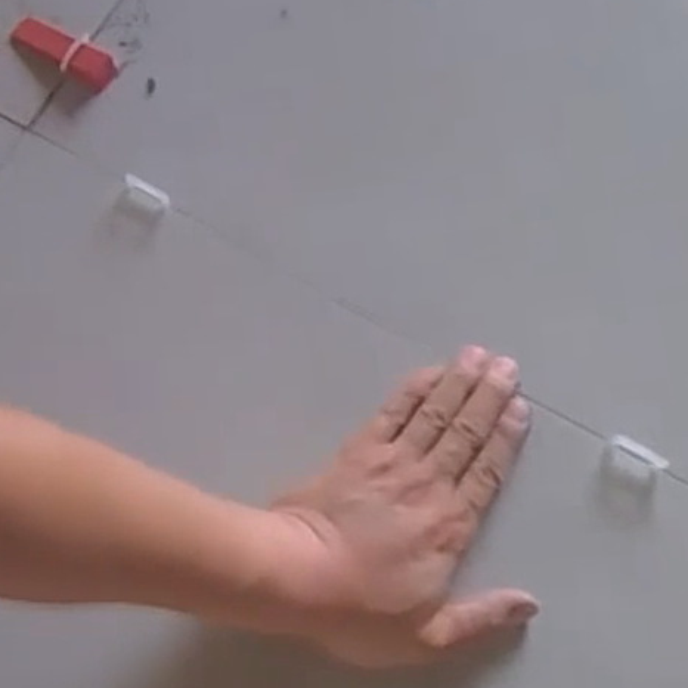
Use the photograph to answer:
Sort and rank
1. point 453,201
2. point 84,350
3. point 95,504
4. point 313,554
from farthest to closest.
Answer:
point 453,201, point 84,350, point 313,554, point 95,504

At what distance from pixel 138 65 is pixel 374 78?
15.4 cm

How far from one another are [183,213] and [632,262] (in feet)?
0.906

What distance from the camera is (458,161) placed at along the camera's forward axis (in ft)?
2.143

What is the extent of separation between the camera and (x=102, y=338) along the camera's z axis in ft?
1.895

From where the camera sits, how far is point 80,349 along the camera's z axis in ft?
1.898

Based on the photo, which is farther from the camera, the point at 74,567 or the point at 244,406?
the point at 244,406

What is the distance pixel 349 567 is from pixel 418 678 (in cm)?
11.4

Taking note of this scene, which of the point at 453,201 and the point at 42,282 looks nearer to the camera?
the point at 42,282

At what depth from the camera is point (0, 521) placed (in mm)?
360

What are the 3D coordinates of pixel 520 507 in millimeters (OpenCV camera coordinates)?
(94, 87, 585)

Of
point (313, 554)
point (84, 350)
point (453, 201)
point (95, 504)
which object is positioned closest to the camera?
point (95, 504)

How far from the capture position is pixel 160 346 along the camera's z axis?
581 millimetres

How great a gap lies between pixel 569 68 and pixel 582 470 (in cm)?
25.9

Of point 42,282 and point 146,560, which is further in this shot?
point 42,282

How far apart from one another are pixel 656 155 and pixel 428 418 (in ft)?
0.782

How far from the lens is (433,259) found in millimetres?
628

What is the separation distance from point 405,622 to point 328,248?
0.218 m

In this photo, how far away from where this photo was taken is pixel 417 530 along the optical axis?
0.537 metres

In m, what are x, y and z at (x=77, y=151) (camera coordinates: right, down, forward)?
(-0.166, -0.120, 0.616)

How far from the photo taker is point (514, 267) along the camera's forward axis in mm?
631

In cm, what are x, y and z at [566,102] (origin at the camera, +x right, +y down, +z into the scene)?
(14.2, -15.6, 66.5)

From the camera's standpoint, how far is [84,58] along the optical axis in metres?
0.616
